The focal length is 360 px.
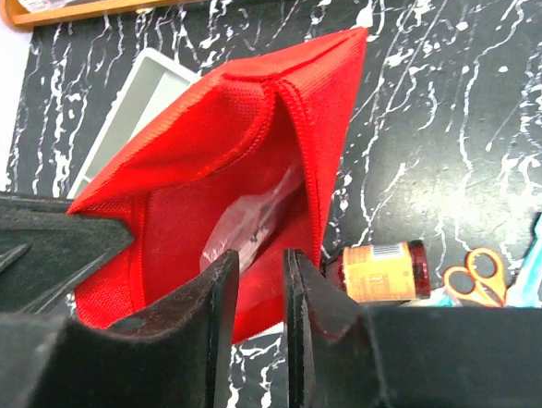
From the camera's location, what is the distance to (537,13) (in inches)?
10.75

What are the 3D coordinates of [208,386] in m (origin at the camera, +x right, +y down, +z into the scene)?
(-0.013, 0.036, 0.071)

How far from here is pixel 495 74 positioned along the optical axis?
0.280 metres

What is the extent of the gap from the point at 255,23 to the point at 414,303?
0.971 ft

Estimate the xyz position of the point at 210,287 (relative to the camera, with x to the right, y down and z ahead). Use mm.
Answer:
(-16, 22, 97)

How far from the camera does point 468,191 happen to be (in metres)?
0.281

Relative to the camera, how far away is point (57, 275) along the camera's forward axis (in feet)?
0.436

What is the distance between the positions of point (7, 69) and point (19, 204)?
462 mm

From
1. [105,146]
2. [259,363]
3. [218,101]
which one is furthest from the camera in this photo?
[105,146]

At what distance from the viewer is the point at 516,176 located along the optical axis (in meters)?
0.270

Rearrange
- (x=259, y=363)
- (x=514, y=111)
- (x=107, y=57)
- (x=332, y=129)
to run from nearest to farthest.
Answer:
(x=332, y=129) < (x=514, y=111) < (x=259, y=363) < (x=107, y=57)

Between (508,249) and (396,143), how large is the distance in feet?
0.388

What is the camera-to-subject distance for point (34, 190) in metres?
0.456

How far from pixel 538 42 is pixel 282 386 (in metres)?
0.351

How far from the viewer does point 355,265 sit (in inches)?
10.51

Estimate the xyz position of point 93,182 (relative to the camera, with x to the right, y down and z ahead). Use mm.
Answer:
(-61, -7, 127)

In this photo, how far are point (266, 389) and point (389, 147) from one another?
0.244 meters

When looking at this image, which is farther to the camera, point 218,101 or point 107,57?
point 107,57

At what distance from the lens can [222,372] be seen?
0.302 feet

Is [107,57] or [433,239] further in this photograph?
[107,57]

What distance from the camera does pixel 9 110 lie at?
1.571ft

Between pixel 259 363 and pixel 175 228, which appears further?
pixel 259 363

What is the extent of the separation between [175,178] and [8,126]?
47.5 cm
